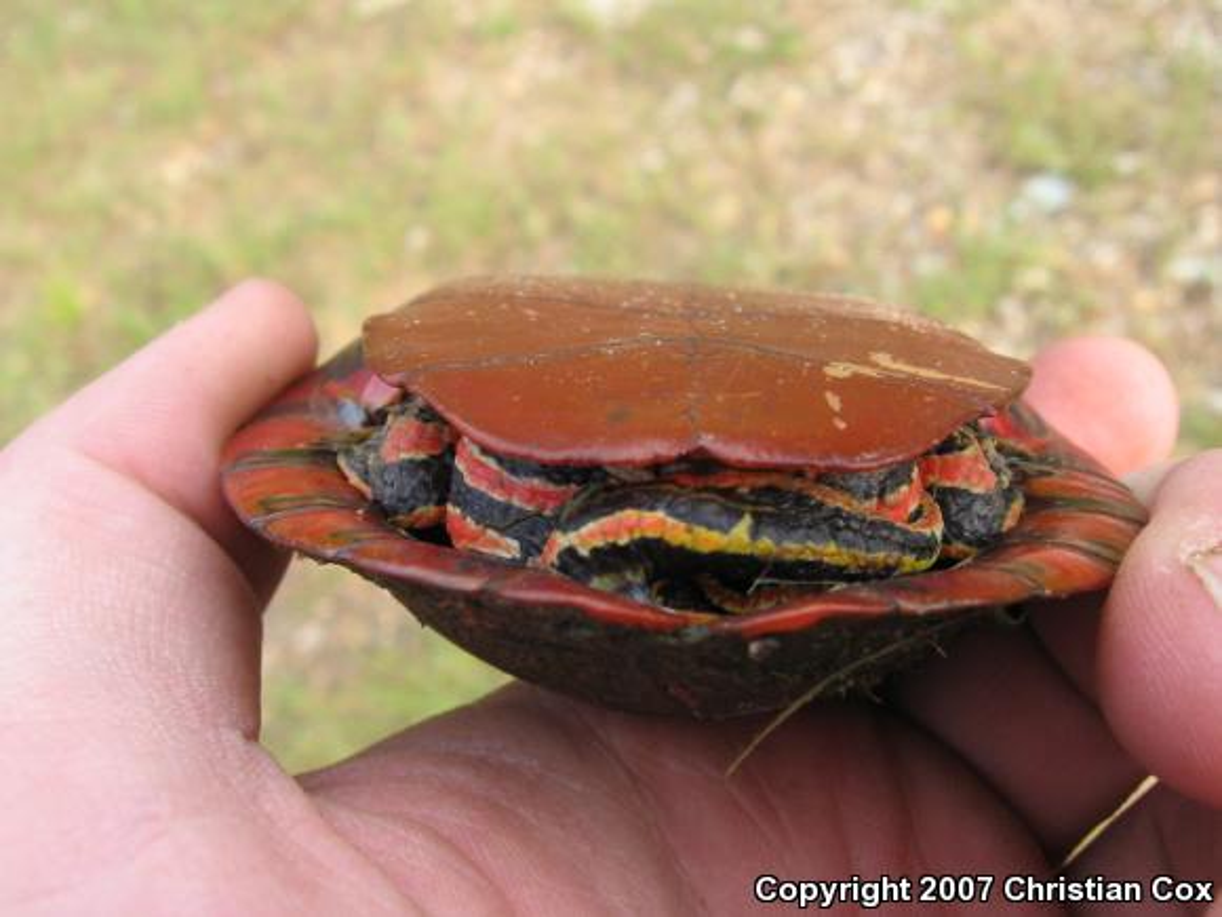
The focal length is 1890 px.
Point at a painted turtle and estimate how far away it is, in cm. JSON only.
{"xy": [679, 488], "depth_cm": 19.1}
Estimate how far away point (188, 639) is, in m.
0.22
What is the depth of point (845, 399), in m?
0.19
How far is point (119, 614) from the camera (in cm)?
21.3
